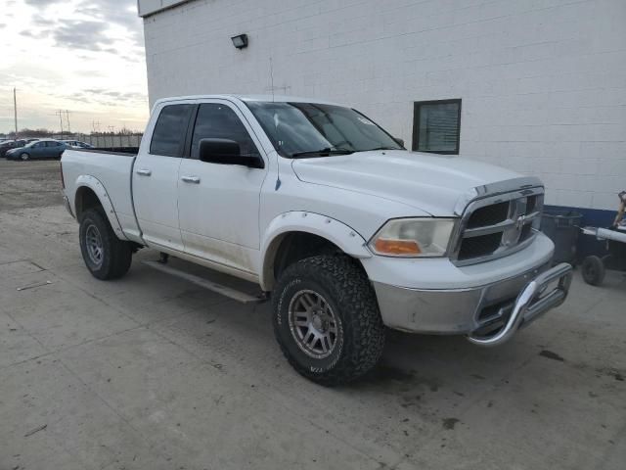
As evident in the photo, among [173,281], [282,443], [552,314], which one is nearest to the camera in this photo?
[282,443]

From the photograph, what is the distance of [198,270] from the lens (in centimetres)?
616

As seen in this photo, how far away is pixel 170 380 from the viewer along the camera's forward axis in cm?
353

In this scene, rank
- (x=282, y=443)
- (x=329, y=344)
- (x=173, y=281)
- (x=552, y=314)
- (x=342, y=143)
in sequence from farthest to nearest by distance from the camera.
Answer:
1. (x=173, y=281)
2. (x=552, y=314)
3. (x=342, y=143)
4. (x=329, y=344)
5. (x=282, y=443)

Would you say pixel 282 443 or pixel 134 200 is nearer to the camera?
pixel 282 443

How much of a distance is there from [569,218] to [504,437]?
4335 millimetres

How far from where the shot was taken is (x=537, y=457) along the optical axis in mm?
2723

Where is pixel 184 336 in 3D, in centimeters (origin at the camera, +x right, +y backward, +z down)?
(-110, -429, 87)

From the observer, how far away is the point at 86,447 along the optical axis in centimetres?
279

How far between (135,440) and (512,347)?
117 inches

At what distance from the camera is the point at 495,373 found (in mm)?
3684

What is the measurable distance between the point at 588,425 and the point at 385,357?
143 centimetres

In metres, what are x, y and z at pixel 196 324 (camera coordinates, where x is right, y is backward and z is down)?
(-1.07, -4.56, 0.82)

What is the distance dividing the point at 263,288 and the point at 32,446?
1.77 meters

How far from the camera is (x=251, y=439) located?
288cm

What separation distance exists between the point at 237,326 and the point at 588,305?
359cm

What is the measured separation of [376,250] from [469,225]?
589 mm

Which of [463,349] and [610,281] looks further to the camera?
[610,281]

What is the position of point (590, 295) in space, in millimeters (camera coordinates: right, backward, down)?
(3038, -5484, 659)

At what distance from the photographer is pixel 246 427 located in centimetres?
299

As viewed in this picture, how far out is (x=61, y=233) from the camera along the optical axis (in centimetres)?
871

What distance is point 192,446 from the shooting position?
281 cm

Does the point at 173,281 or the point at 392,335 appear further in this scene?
the point at 173,281
